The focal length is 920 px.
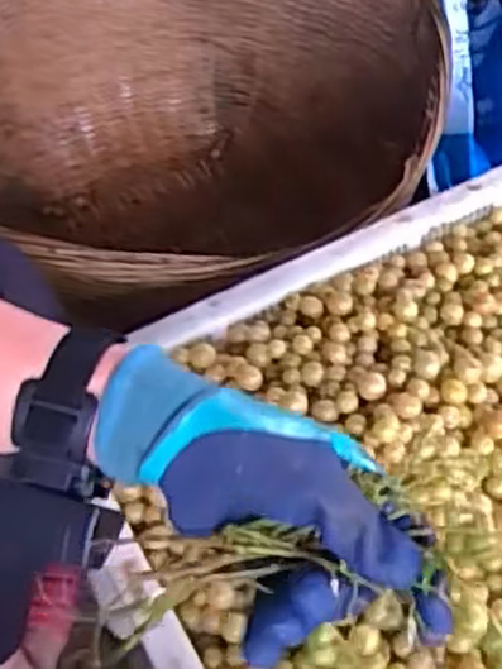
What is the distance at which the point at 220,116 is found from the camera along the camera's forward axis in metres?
1.266

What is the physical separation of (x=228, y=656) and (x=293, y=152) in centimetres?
78.9

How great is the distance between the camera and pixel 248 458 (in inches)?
15.34

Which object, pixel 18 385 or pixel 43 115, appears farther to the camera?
pixel 43 115

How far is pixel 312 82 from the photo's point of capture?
3.859 feet

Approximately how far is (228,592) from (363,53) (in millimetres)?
727

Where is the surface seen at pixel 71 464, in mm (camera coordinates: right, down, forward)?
(-81, 58, 434)

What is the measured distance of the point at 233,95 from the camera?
124.2cm

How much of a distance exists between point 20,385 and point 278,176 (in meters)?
0.880

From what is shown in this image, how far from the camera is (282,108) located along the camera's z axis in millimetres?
1222

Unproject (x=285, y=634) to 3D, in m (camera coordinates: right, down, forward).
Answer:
(0.015, 0.125, 0.399)

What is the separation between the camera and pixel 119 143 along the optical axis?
1.210m

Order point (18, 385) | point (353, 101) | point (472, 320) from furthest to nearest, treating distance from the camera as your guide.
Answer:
point (353, 101), point (472, 320), point (18, 385)

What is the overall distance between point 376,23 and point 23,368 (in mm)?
781

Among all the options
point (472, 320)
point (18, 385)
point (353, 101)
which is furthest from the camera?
point (353, 101)

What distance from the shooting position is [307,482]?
386 millimetres

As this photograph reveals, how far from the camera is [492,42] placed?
1.106m

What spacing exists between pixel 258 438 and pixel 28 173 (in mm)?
844

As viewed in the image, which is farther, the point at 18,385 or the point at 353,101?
the point at 353,101

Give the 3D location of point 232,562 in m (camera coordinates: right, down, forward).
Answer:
(-0.008, 0.103, 0.431)

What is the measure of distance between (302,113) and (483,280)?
55.4 centimetres

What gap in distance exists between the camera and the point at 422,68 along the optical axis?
3.317 ft
